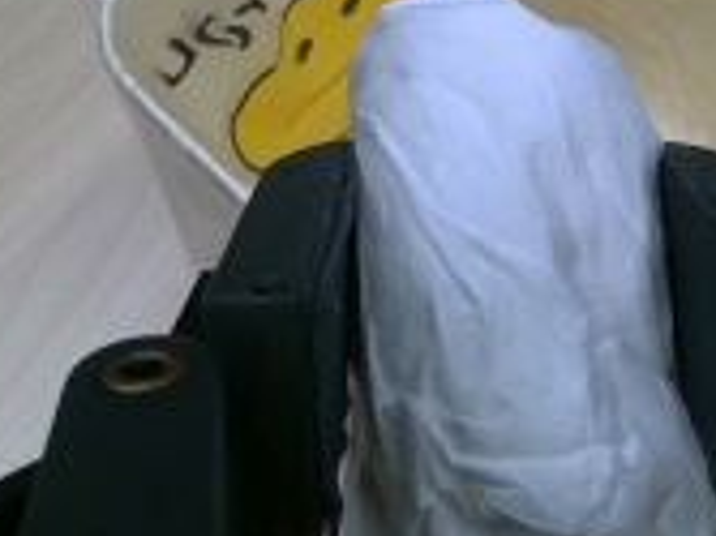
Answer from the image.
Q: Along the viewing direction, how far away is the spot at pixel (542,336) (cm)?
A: 8.9
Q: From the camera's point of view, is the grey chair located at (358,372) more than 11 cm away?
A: Not in the image
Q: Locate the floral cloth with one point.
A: Not visible
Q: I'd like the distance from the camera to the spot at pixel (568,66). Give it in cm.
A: 10.3
